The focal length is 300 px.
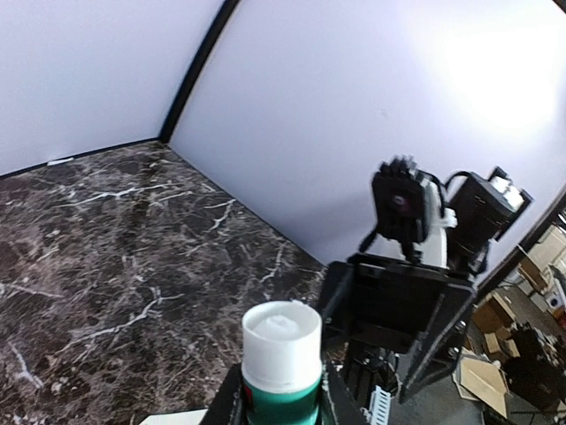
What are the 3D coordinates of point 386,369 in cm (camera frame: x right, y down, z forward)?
(23.5, 33.1, 56.0)

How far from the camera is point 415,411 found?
1.616 feet

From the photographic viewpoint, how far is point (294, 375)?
0.228 feet

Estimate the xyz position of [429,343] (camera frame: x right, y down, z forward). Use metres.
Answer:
(0.085, 0.072, 0.142)

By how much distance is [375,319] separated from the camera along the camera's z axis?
220 millimetres

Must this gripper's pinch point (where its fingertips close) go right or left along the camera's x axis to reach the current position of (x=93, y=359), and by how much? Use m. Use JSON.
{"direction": "left", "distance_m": 0.231}

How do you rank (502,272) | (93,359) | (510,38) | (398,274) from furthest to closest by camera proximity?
(502,272), (510,38), (93,359), (398,274)

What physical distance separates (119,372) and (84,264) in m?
0.18

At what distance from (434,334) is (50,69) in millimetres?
645

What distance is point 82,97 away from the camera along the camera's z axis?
1.687ft

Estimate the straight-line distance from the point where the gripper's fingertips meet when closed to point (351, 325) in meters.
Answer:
0.15

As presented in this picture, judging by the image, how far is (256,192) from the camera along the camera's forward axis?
84.6cm

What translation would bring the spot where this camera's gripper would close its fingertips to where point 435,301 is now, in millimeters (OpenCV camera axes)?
(107, 6, 91)

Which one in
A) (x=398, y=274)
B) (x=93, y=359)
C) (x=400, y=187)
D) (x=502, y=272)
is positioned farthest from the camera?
(x=502, y=272)

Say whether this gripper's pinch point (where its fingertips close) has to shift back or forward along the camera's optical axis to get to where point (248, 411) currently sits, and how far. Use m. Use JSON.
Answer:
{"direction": "back", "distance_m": 0.018}

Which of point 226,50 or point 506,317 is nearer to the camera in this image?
point 226,50

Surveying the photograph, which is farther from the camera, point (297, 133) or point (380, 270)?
point (297, 133)

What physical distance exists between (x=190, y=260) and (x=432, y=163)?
579 millimetres

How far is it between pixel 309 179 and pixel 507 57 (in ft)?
1.98

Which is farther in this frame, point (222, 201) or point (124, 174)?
point (222, 201)

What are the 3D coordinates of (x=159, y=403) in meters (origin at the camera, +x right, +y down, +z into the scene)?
(-0.144, 0.235, 0.309)

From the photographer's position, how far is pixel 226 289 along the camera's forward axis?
0.53 meters

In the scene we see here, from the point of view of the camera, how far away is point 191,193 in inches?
27.94

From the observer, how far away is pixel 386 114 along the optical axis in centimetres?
66.1

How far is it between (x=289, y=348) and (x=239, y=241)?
0.60m

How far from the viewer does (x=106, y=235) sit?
467mm

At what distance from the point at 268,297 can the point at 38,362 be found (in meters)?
0.42
